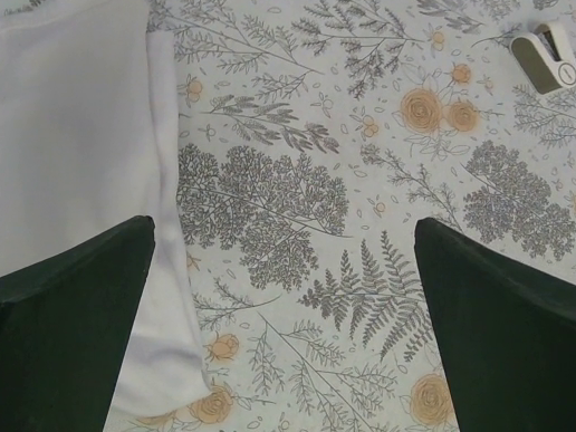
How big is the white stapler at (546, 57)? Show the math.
Actual size ≈ 5.5 cm
Edge pixels: (533, 31), (561, 87)
Size in the image = √((561 - 533)² + (87 - 31)²) = 63 px
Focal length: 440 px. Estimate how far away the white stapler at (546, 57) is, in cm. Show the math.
Distance = focal length · actual size / size in the image = 440 · 5.5 / 63 = 38.4 cm
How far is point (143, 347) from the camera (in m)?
0.286
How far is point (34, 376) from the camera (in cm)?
8.0
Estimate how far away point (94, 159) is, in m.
0.288
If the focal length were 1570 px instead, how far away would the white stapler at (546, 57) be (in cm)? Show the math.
Distance = focal length · actual size / size in the image = 1570 · 5.5 / 63 = 137.1 cm
